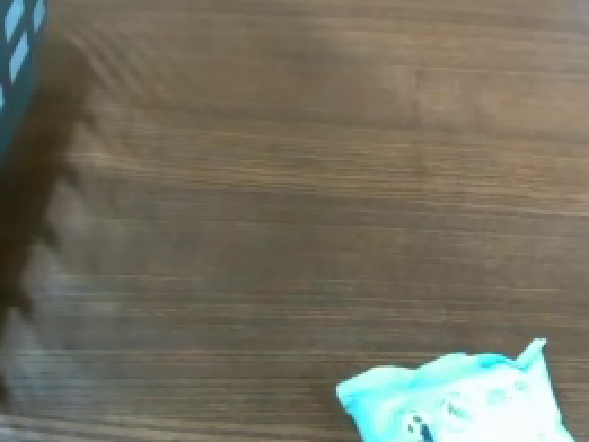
The camera sees the spot at <423, 16> at a depth of 45.5 centimeters.
The range from the camera to the spot at <242, 107> is 39.1 centimeters.
Relative to the camera, the spot at <283, 192> sits at a depth of 35.6 centimeters.
From where the picture was taken, the spot at <447, 172> is about 37.3 centimeters away.
The spot at <366, 364> appears at a camera distance of 30.3 centimeters.
Relative to the camera, the spot at <414, 337> sits at a depth of 31.2 centimeters.
The real-world distance between the spot at <242, 107> and the spot at <283, 192> is approximately 6.3 centimeters.
